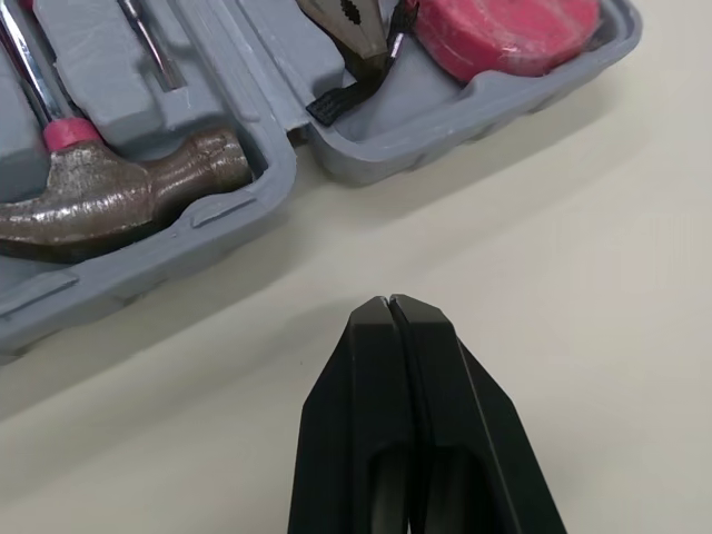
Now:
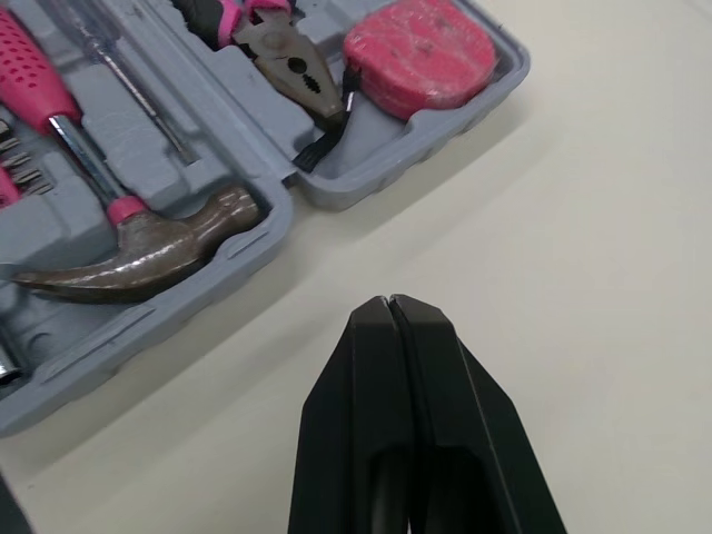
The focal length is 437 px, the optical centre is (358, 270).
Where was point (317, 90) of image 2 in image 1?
[357, 21]
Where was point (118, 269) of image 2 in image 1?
[37, 216]
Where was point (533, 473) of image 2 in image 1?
on the gripper
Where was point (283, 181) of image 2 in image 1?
[288, 133]
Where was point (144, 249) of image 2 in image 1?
[79, 194]
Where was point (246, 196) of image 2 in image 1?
[235, 145]
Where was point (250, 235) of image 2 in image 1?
[231, 199]
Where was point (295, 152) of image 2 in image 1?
[312, 97]
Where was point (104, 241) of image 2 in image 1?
[34, 174]
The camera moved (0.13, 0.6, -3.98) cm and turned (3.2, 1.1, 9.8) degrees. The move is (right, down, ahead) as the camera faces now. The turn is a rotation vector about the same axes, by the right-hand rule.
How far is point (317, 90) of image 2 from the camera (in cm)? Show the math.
Match in image 1: (357, 21)
Lens distortion: small
Corrected for the turn = (357, 21) rotated by (-3.2, -1.1, -9.8) degrees = (310, 56)
Disparity in y = 56 - 90 = -34 px
Pixels from centre = 56 - 270 = -214 px
Depth = (focal length × move down - pixels from centre × move ahead) / disparity = (437 × 0.6 - (-214) × (-3.98)) / (-34) = (262.2 - 851.72) / (-34) = -589.52 / (-34) = 17.3 cm
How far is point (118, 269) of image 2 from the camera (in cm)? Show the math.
Match in image 1: (37, 216)
Lens distortion: small
Corrected for the turn = (37, 216) rotated by (-3.2, -1.1, -9.8) degrees = (22, 297)
Disparity in x = 22 - 118 = -96 px
Pixels from centre = 22 - 358 = -336 px
Depth = (focal length × move right - pixels from centre × move ahead) / disparity = (437 × 0.13 - (-336) × (-3.98)) / (-96) = (56.81 - 1337.28) / (-96) = -1280.47 / (-96) = 13.3 cm
